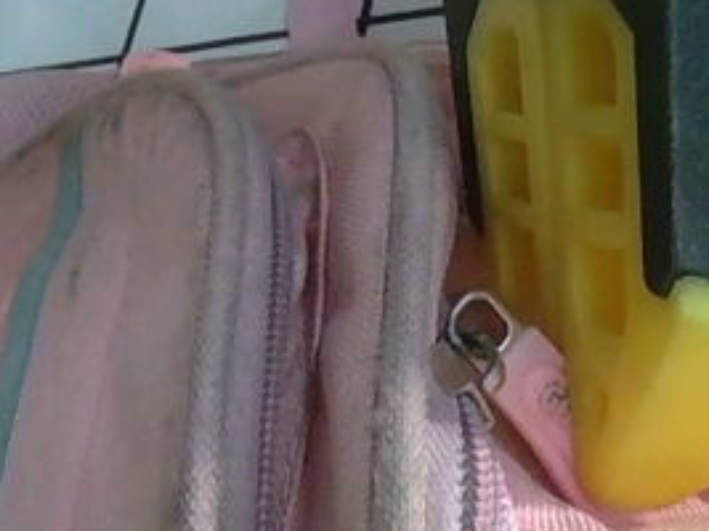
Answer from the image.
Comparing the point at (288, 17) and the point at (235, 290), the more distant object is the point at (288, 17).
The point at (14, 46) sits deeper in the scene than the point at (492, 327), by 31.4 cm.
As far as I can tell, the point at (460, 333) is 11.9 cm from the camera.
The depth of the point at (373, 277) is 12.9 cm.
